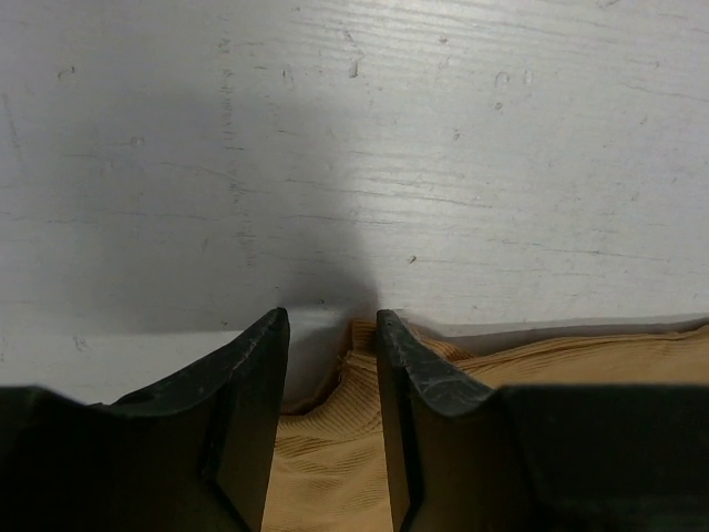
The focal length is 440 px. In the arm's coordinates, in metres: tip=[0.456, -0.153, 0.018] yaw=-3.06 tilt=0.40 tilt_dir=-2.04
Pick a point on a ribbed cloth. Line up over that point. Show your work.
Ribbed cloth: pixel (328, 471)
Where the gripper would land: (328, 311)
Offset right in the picture ≈ -0.003 m
Offset up in the picture ≈ -0.088 m
Picture right, in the arm's axes = (cos(yaw), sin(yaw)) = (cos(-3.06), sin(-3.06)) = (-0.997, -0.082)
Picture up, in the arm's axes = (-sin(yaw), cos(yaw)) = (0.082, -0.997)
Move = offset right * picture right + offset up * picture up = -0.003 * (-0.997, -0.082) + (-0.088) * (0.082, -0.997) = (-0.004, 0.088) m
Goal = tip + move = (0.456, -0.153) + (-0.004, 0.088) = (0.452, -0.065) m
Distance to move = sqrt((-0.004)^2 + 0.088^2) = 0.088 m
Lined up before moving (within 0.02 m)? 0.088 >= 0.02, so no
